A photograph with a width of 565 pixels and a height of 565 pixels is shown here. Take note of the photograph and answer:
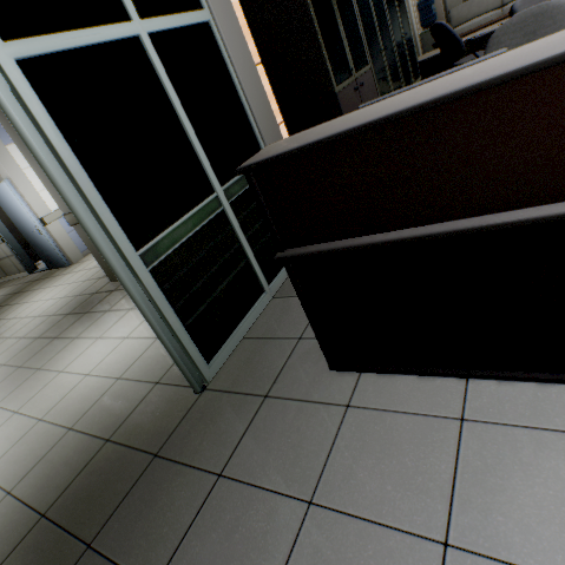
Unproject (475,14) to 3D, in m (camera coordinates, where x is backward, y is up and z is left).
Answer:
(-10.80, 7.12, -5.11)

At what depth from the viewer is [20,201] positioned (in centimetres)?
729

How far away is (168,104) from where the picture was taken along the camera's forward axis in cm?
242

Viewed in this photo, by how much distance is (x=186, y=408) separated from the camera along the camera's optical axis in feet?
7.57

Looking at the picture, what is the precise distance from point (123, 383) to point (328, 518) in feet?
6.68

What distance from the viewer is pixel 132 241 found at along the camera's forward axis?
210 centimetres

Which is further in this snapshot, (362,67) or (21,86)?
(362,67)

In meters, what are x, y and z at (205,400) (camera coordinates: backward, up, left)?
(-2.31, -0.74, 0.49)

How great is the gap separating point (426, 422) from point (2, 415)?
3.57m

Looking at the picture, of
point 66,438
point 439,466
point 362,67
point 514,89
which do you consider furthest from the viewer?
point 362,67

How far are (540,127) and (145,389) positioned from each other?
103 inches

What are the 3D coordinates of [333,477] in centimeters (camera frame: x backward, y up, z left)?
(-157, -82, -21)

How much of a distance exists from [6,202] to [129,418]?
7.50 m

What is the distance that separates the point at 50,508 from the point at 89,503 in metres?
0.29

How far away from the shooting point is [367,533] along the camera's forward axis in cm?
133

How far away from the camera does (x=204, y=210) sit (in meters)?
2.59

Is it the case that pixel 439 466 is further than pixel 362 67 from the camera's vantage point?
No

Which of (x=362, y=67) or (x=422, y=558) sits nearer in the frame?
(x=422, y=558)

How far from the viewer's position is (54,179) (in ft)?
5.76

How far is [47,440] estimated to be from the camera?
259cm

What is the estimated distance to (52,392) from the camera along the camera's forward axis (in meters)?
3.22

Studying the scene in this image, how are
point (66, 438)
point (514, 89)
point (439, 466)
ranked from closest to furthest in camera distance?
point (514, 89)
point (439, 466)
point (66, 438)

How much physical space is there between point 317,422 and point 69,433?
190 cm
